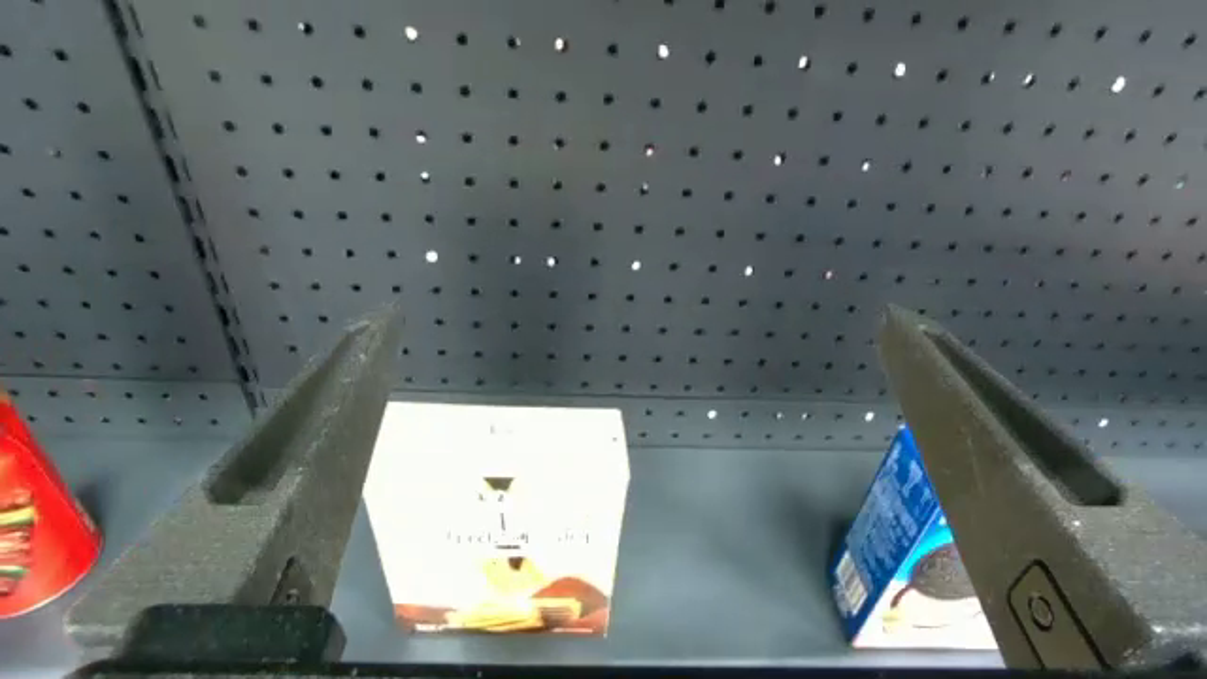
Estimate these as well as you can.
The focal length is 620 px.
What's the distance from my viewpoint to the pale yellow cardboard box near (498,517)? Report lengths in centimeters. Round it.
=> about 29 cm
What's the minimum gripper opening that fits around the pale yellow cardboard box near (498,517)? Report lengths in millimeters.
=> about 118 mm
